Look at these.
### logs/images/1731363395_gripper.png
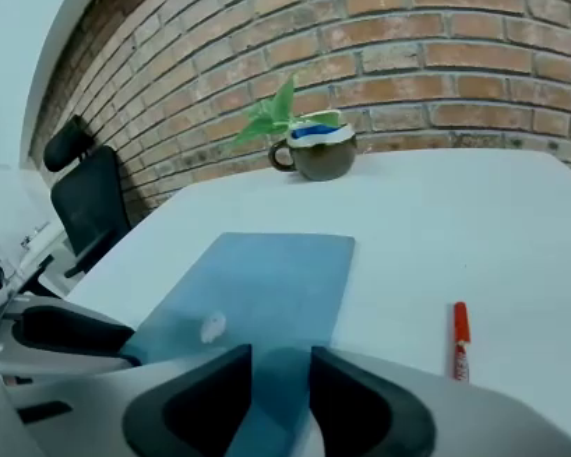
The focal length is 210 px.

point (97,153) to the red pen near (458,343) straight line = 1177 millimetres
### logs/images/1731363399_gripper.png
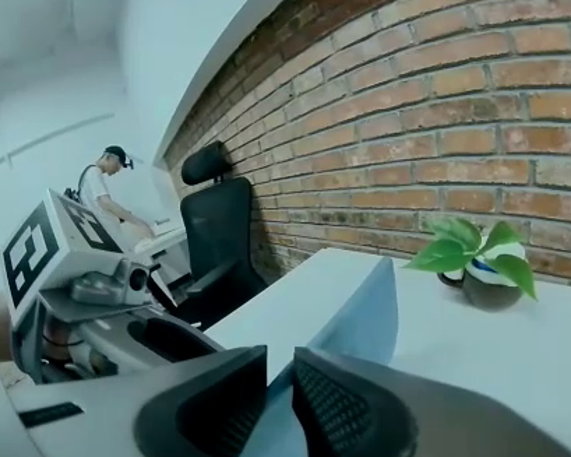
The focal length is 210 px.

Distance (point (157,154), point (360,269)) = 2063 millimetres
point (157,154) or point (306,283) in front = point (306,283)
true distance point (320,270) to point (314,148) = 372 millimetres
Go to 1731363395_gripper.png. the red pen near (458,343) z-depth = 86 millimetres
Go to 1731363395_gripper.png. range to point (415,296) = 123 millimetres
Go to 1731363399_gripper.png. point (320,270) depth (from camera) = 470 millimetres
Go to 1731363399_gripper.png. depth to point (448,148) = 358 millimetres
